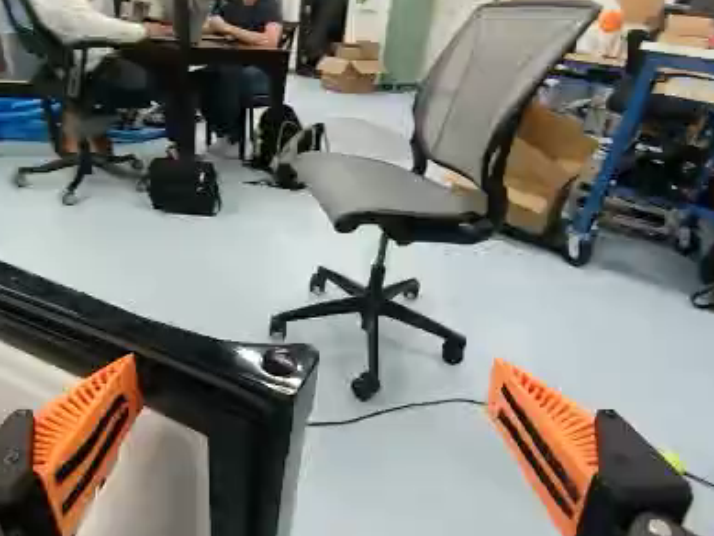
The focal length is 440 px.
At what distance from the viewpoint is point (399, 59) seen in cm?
696.2

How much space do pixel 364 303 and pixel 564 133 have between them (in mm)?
1625

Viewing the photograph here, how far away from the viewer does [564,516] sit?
0.133 meters

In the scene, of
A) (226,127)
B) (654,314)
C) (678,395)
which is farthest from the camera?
(226,127)

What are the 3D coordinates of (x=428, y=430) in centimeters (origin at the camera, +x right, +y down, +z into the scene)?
(19.1, 44.2, 121.1)

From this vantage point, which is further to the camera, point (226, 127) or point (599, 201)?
point (226, 127)

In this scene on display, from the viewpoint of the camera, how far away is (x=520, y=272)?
6.981 ft

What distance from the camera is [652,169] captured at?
2.227 meters

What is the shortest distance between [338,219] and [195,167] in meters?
1.404

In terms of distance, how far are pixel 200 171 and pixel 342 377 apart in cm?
136.5

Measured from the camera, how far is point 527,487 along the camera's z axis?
1.110 m

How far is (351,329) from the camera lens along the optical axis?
5.063ft

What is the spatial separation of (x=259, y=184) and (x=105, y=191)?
2.873 feet

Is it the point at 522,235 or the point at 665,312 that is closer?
the point at 665,312

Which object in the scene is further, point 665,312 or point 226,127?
point 226,127

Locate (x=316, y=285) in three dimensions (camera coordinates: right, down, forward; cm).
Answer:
(-16.2, 6.9, 172.0)

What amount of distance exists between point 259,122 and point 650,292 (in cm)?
235.4

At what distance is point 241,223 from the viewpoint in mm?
2190

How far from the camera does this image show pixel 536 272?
215.3 centimetres

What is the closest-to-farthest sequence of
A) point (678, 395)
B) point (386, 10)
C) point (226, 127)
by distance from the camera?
point (678, 395), point (226, 127), point (386, 10)

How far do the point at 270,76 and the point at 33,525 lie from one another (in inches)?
112.02

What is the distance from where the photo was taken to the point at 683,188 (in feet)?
6.972

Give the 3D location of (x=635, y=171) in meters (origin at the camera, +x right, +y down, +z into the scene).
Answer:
(1.311, -0.456, 2.205)
